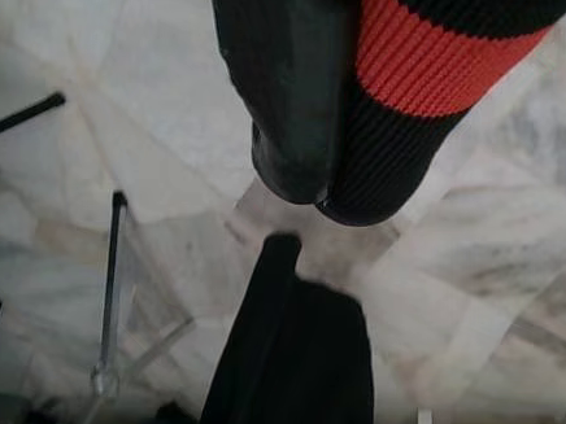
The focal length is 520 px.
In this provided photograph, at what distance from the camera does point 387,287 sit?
110.6 cm

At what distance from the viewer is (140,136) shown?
38.12 inches

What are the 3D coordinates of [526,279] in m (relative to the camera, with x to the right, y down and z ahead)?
(0.496, 0.138, 1.018)

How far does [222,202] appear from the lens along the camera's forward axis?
1030 millimetres

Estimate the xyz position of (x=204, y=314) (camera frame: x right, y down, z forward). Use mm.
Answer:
(-191, 252, 1282)

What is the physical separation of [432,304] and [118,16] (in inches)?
32.42

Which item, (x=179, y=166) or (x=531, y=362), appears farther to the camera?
(x=531, y=362)

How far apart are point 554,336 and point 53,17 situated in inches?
46.15

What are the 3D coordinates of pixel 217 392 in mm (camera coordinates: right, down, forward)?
(-89, 247, 709)

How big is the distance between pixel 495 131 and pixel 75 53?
70.4 cm

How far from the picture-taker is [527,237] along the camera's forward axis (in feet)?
3.108

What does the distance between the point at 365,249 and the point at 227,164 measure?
0.322m

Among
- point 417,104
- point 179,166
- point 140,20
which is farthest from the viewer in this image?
point 179,166

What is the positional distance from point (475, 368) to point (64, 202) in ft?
3.366

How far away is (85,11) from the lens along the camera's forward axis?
849 mm

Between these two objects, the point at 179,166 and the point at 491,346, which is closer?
the point at 179,166

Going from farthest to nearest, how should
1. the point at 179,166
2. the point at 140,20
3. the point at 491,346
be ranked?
the point at 491,346 > the point at 179,166 > the point at 140,20

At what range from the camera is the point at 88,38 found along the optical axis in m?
0.874

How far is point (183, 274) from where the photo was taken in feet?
3.906

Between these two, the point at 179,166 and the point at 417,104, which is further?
the point at 179,166

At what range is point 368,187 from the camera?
0.285 feet

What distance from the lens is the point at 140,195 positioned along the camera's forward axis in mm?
1058

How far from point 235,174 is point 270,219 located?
120mm
